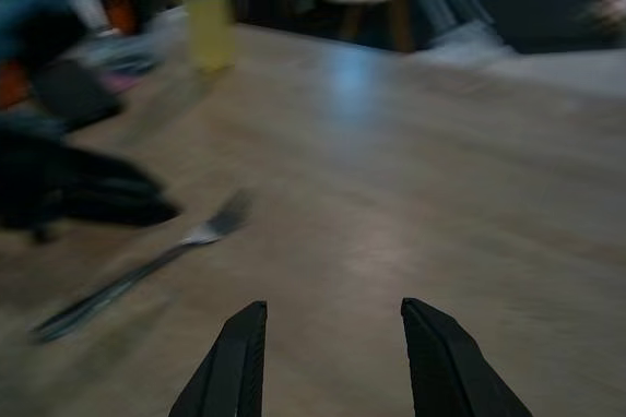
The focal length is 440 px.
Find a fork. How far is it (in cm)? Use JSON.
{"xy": [229, 217], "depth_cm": 31.8}
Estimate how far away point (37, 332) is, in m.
0.262
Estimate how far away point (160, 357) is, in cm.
24.3
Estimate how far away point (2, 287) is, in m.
0.288
